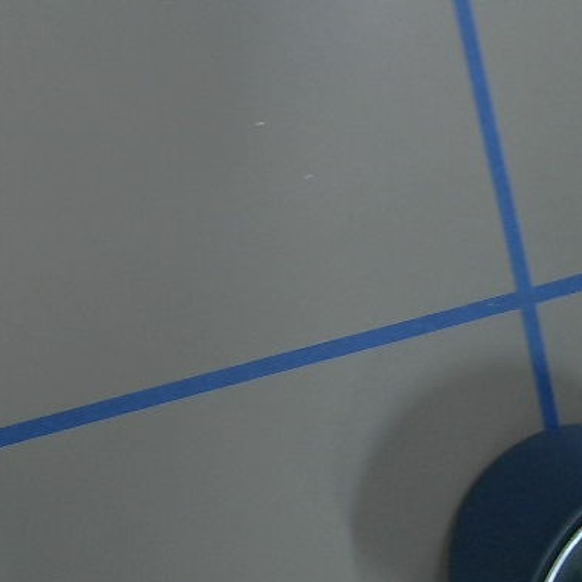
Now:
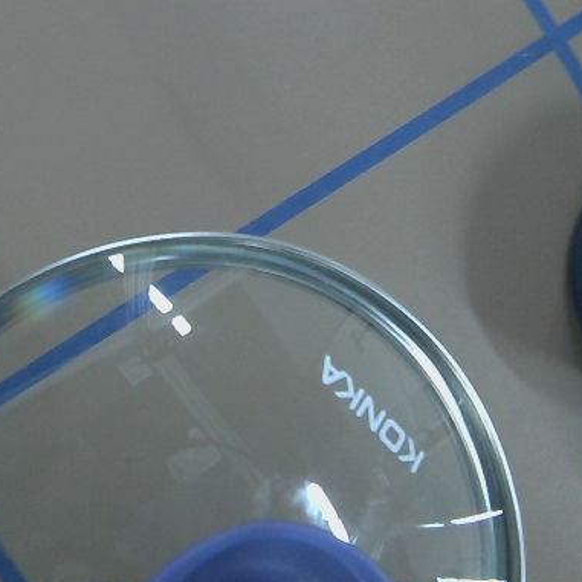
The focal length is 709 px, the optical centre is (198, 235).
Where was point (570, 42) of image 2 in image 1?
[538, 305]
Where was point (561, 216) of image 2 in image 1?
[470, 463]
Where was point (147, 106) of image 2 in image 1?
[121, 246]
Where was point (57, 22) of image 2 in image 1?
[64, 145]
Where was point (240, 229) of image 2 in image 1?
[167, 383]
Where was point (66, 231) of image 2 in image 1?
[8, 336]
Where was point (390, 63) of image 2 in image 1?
[359, 274]
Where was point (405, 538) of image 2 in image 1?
out of view
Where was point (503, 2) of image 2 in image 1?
[487, 250]
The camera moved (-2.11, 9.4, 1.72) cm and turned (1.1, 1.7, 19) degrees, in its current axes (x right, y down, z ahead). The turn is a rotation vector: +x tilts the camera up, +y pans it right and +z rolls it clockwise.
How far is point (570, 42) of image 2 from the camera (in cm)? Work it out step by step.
Match in image 1: (538, 305)
Lens distortion: small
Without the rotation = (538, 305) rotated by (-1.1, -1.7, -19) degrees = (519, 208)
Disparity in y = 208 - 42 = 166 px
Pixels from centre = 208 - 235 = -27 px
Depth = (focal length * move down - pixels from centre * move ahead) / disparity = (709 * 9.4 - (-27) * 1.72) / 166 = (6664.6 - (-46.44)) / 166 = 6711.04 / 166 = 40.4 cm
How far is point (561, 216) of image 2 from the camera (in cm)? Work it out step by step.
Match in image 1: (470, 463)
Lens distortion: small
Without the rotation = (470, 463) rotated by (-1.1, -1.7, -19) degrees = (509, 378)
Disparity in y = 378 - 216 = 162 px
Pixels from centre = 378 - 235 = 143 px
Depth = (focal length * move down - pixels from centre * move ahead) / disparity = (709 * 9.4 - 143 * 1.72) / 162 = (6664.6 - 245.96) / 162 = 6418.64 / 162 = 39.6 cm
